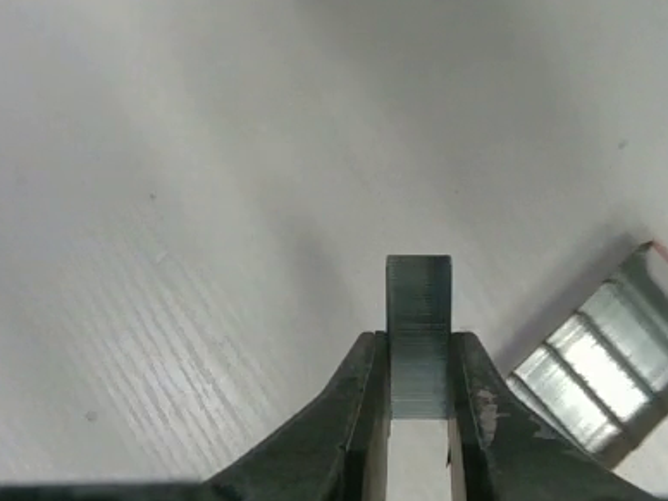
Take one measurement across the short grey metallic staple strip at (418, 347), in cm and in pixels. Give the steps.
Real span ≈ 3.3 cm
Edge pixels: (418, 257), (418, 417)
Span in pixels = 417 − 257 = 160 px
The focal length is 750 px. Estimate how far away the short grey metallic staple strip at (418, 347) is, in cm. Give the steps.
Depth = focal length × real span / span in pixels = 750 × 3.3 / 160 = 15.5 cm
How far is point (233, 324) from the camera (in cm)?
19.9
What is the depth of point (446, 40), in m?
0.20
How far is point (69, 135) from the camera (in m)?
0.19
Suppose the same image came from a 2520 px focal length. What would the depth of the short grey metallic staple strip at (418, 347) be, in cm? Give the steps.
Depth = focal length × real span / span in pixels = 2520 × 3.3 / 160 = 52.0 cm
